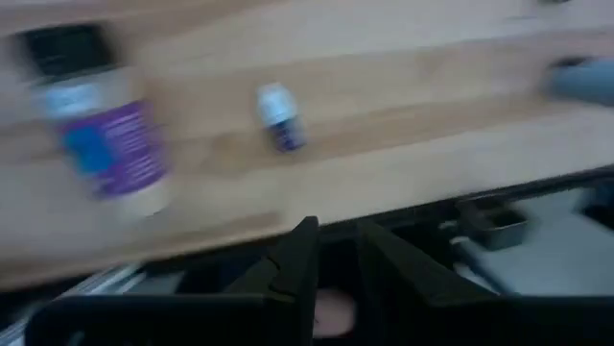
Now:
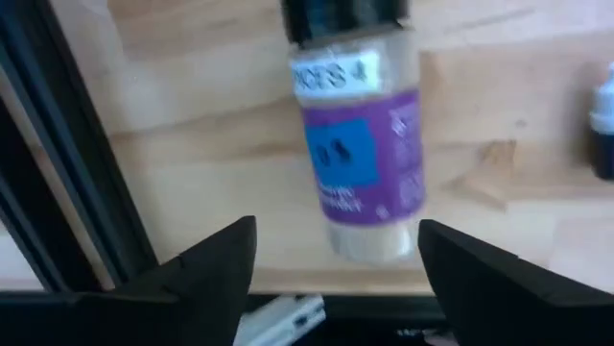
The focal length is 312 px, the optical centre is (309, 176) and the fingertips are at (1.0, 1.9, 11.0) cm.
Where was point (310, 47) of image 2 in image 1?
[49, 82]
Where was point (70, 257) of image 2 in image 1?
out of view
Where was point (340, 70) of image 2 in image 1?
[69, 97]
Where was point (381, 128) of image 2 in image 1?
[102, 131]
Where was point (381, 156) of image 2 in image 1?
[109, 149]
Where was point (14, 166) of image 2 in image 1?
out of view
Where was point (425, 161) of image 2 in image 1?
[172, 150]
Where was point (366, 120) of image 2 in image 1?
[91, 127]
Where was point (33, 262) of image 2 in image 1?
out of view
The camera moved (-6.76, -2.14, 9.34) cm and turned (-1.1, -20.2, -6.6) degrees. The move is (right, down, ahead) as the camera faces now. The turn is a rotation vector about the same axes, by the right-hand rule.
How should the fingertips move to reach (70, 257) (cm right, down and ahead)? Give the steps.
In image 1: out of view, so can't triangulate
Depth by eye: about 20.1 cm
Right of the camera: about -15.7 cm
Down from the camera: about 5.3 cm
Offset = (right, down, depth) - fingertips = (-15.7, 5.3, 20.1) - (1.0, 1.9, 11.0) = (-16.7, 3.4, 9.1) cm
Between the fingers? no
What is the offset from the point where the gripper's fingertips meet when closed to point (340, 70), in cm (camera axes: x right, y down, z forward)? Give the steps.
In image 1: (69, 97)
Lens distortion: small
With the camera's turn undone = (69, 97) rotated by (1.1, 20.2, 6.6) degrees = (219, 87)
Disparity in x = 219 - 340 = -121 px
Pixels from centre = 219 - 309 = -90 px
Depth = (focal length * move right - pixels from centre * move ahead) / disparity = (312 * (-6.76) - (-90) * 9.34) / (-121) = (-2109.12 - (-840.6)) / (-121) = -1268.52 / (-121) = 10.5 cm
Right of the camera = (x - centre x) * depth / focal length = (340 - 309) * 10.5 / 312 = 1.0 cm
Down from the camera = (y - centre y) * depth / focal length = (70 - 176) * 10.5 / 312 = -3.6 cm
Offset = (right, down, depth) - fingertips = (1.0, -3.6, 10.5) - (1.0, 1.9, 11.0) = (0.0, -5.5, -0.5) cm
Between the fingers? no
